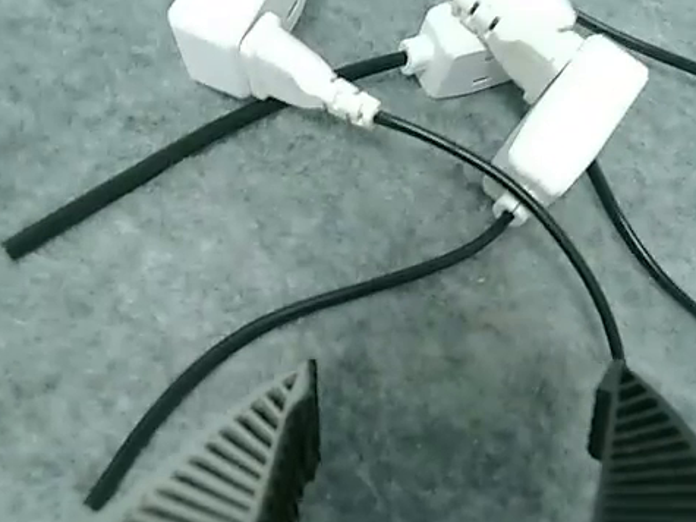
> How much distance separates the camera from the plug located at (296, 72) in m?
approximately 0.177 metres
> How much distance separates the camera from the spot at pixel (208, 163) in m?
approximately 0.189 metres
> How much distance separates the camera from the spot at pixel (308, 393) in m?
approximately 0.110 metres
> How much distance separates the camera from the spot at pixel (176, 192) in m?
approximately 0.183 metres
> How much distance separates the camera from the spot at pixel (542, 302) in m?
approximately 0.194 metres
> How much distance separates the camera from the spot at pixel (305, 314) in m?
approximately 0.173 metres
